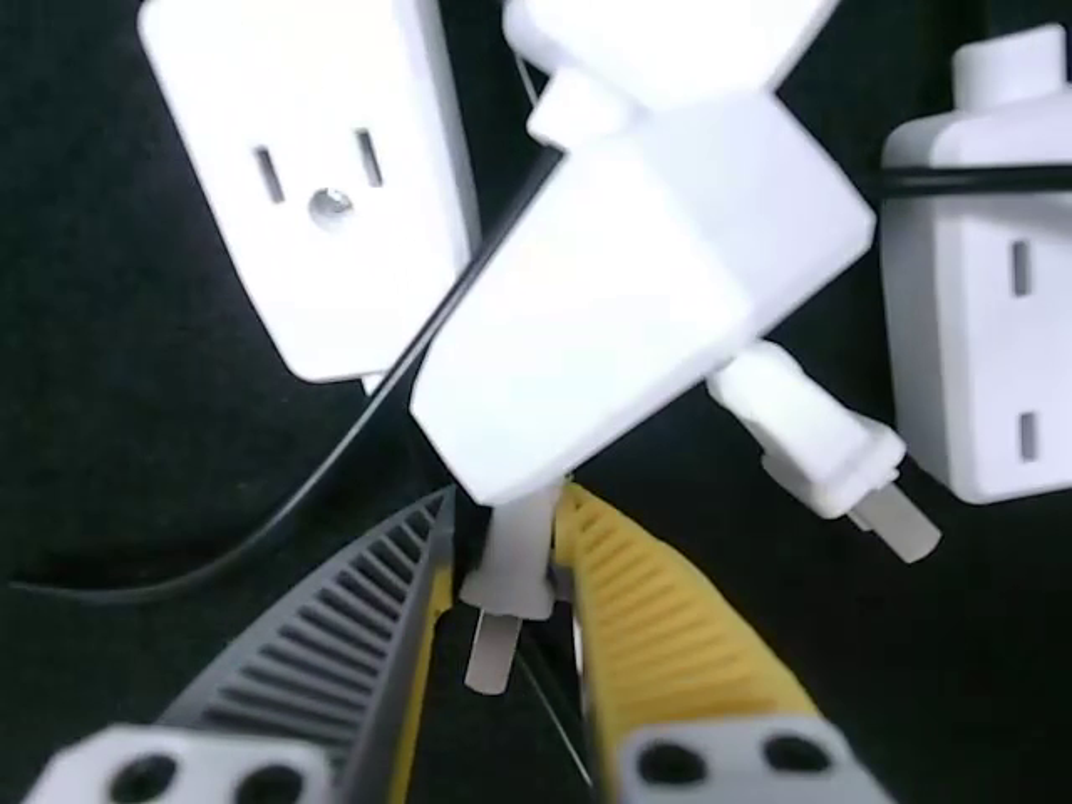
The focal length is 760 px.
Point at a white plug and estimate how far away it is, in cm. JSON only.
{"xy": [506, 570], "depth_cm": 12.2}
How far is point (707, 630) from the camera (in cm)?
9.6
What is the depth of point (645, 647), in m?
0.094
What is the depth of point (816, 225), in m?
0.088
